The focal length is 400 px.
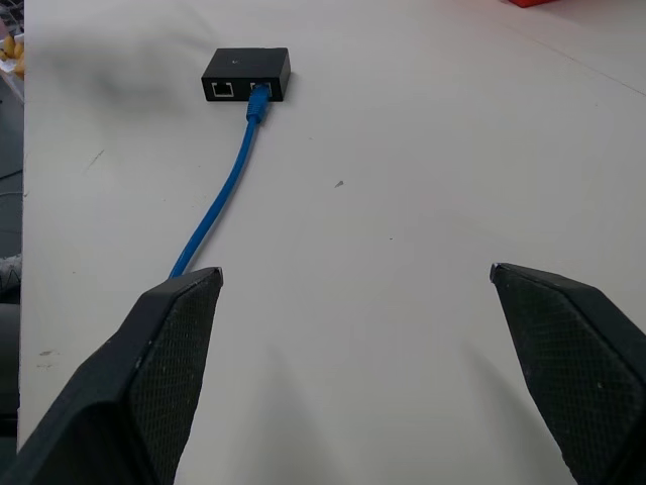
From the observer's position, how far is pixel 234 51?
0.944 feet

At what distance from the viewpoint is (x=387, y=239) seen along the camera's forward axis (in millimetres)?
193

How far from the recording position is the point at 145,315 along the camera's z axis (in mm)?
70

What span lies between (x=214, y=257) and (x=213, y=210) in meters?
0.027

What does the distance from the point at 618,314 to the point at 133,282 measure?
17.9cm

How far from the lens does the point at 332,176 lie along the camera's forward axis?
225 mm

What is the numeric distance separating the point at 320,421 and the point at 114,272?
121 mm

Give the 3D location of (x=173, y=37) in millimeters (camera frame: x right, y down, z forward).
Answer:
(-127, -180, 347)

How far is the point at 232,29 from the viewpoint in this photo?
0.352m

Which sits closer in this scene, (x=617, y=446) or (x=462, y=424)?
(x=617, y=446)

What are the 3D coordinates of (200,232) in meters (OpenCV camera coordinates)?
(-0.057, -0.005, 0.194)

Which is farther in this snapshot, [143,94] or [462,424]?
[143,94]

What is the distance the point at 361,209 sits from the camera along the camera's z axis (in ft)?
0.682

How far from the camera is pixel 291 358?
0.148m

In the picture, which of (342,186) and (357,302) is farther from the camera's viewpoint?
(342,186)

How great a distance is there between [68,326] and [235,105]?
174mm

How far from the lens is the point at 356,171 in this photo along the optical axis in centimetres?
22.7

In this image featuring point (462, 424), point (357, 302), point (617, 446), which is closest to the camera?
point (617, 446)

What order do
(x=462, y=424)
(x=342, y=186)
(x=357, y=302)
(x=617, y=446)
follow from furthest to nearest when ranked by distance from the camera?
(x=342, y=186), (x=357, y=302), (x=462, y=424), (x=617, y=446)

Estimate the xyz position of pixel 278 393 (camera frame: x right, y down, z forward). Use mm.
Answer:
(-14, 53, 138)

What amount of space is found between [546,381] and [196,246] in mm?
155

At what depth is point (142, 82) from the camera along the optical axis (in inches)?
11.87
